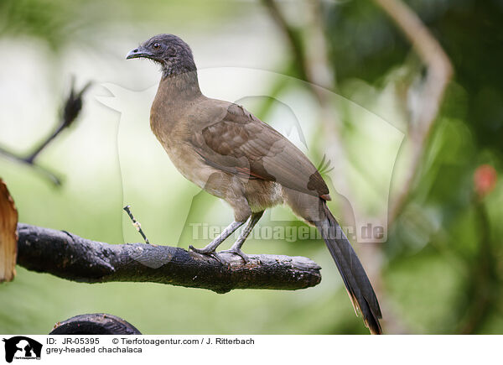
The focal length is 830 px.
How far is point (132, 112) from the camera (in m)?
1.017
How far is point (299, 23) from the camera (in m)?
1.561
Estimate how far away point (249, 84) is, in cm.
108.2
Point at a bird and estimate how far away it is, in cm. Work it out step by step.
Pixel: (244, 164)
Edge pixels: (136, 49), (380, 333)
Size in the image = sqrt((380 - 136)^2 + (333 - 49)^2) = 374 px
Actual size ≈ 48.0 cm
Distance from the camera = focal length * actual size / size in the image = 830 * 48.0 / 374 = 106.5 cm
